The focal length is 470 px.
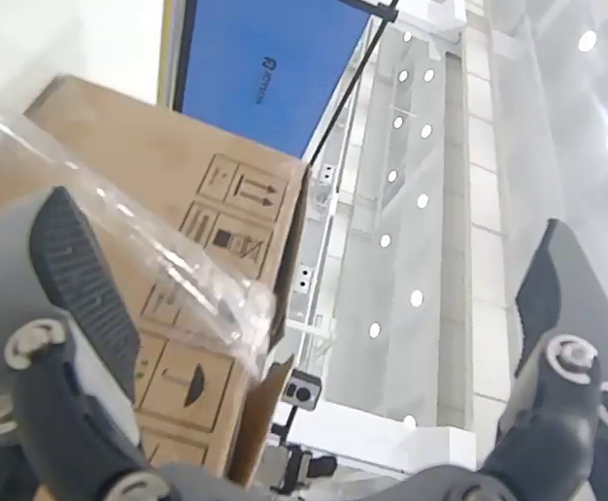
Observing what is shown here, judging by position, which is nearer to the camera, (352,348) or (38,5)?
(38,5)

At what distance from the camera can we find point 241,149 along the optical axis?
0.931ft

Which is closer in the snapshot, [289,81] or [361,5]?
[361,5]

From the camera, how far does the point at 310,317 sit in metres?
7.247

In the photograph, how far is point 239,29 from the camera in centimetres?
258.4

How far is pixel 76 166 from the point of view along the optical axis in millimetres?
242

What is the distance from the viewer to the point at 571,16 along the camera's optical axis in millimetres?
6108

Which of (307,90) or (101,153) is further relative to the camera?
(307,90)

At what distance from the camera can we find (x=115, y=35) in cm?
32.7

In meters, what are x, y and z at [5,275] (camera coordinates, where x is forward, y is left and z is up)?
(0.084, 0.054, -0.005)

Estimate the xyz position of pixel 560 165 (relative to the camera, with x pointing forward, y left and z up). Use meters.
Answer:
(6.311, -3.602, 1.180)

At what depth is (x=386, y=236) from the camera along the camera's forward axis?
7818mm

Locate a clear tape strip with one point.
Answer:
[136, 230]

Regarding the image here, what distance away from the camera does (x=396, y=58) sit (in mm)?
8257

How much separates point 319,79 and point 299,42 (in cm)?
27.0

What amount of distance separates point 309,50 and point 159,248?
2.662 m

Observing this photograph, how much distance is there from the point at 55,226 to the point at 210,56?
2991 millimetres

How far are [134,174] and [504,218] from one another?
7487mm
